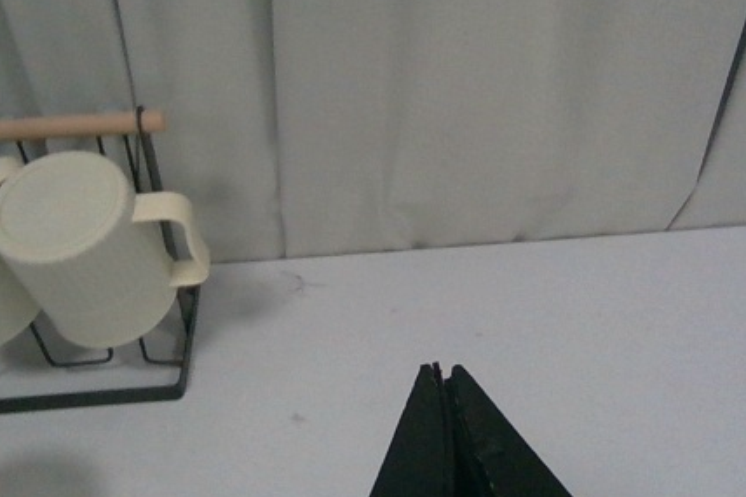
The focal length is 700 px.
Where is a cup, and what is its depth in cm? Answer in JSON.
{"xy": [68, 224], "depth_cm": 36.0}
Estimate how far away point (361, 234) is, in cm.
58.0
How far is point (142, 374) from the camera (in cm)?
48.1
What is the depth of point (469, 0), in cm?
44.9
